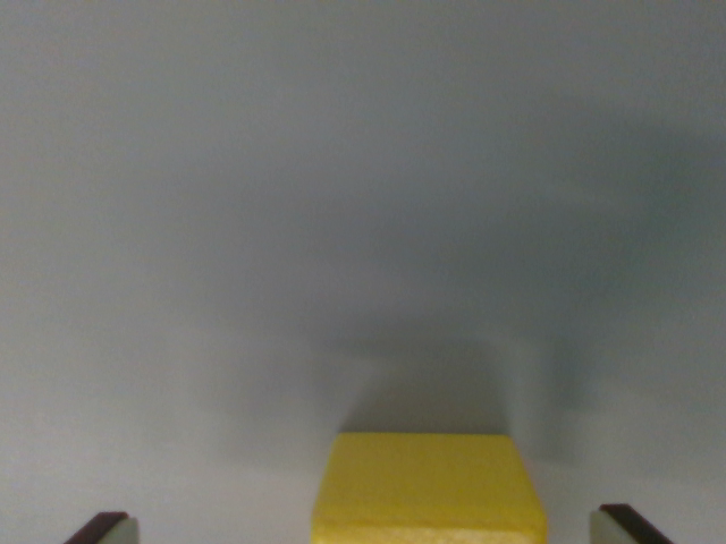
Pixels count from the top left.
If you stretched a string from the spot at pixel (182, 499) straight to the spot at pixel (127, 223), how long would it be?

Looks like 7.0 cm.

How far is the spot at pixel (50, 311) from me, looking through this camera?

Maybe 16.9 cm.

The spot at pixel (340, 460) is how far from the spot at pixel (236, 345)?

approx 3.9 cm

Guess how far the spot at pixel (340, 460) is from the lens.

Looks like 15.2 cm.

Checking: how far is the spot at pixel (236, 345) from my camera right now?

The spot at pixel (236, 345) sits about 16.8 cm away.

